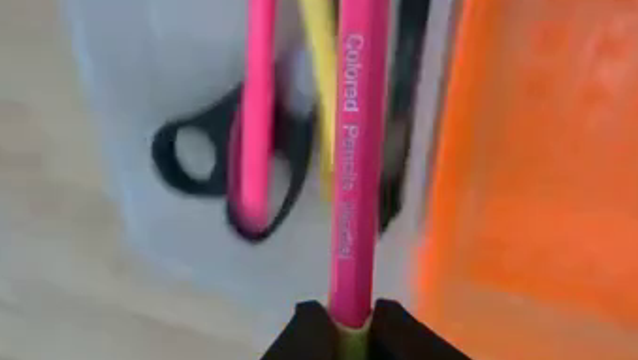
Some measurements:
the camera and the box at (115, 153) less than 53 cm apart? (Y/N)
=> Y
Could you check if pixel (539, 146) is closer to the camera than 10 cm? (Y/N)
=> N
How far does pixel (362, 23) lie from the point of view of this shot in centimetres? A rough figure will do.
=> 9
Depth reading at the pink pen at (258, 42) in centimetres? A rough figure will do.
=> 22
